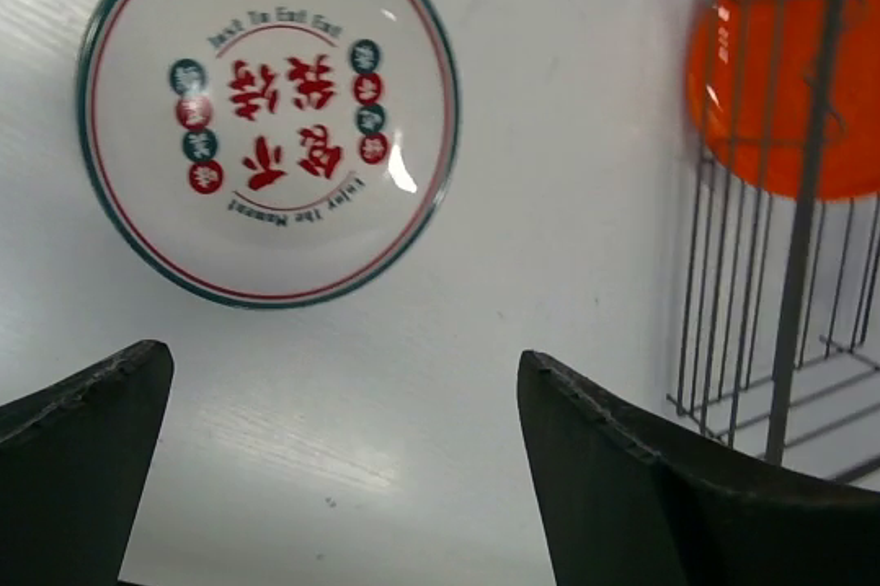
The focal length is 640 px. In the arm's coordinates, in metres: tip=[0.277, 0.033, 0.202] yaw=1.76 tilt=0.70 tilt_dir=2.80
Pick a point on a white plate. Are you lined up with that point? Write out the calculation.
White plate: at (270, 102)
Where the gripper would land, going straight down: (207, 222)
Offset right in the image ~ 0.032 m
Offset up in the image ~ 0.056 m
Image right, in the arm's axes = (cos(yaw), sin(yaw)) = (cos(1.76), sin(1.76)) = (-0.188, 0.982)
Image up, in the arm's axes = (-sin(yaw), cos(yaw)) = (-0.982, -0.188)
Move = offset right * image right + offset up * image up = 0.032 * (-0.188, 0.982) + 0.056 * (-0.982, -0.188) = (-0.061, 0.021) m
Goal = tip + move = (0.277, 0.033) + (-0.061, 0.021) = (0.216, 0.054) m
Distance to move = sqrt((-0.061)**2 + 0.021**2) = 0.065 m
Lined up (within 0.02 m)? 0.065 >= 0.02, so no
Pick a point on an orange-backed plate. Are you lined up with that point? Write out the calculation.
Orange-backed plate: at (730, 74)
Where the gripper would land, going straight down: (207, 222)
Offset right in the image ~ 0.311 m
Offset up in the image ~ 0.074 m
Image right, in the arm's axes = (cos(yaw), sin(yaw)) = (cos(1.76), sin(1.76)) = (-0.188, 0.982)
Image up, in the arm's axes = (-sin(yaw), cos(yaw)) = (-0.982, -0.188)
Move = offset right * image right + offset up * image up = 0.311 * (-0.188, 0.982) + 0.074 * (-0.982, -0.188) = (-0.131, 0.291) m
Goal = tip + move = (0.277, 0.033) + (-0.131, 0.291) = (0.146, 0.324) m
Distance to move = sqrt((-0.131)**2 + 0.291**2) = 0.319 m
Lined up (within 0.02 m)? 0.319 >= 0.02, so no
